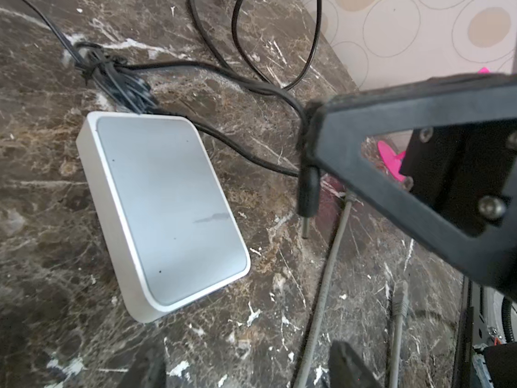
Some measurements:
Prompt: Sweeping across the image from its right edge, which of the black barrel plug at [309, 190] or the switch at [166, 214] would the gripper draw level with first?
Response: The black barrel plug.

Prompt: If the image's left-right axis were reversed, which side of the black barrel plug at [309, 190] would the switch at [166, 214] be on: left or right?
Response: Right.

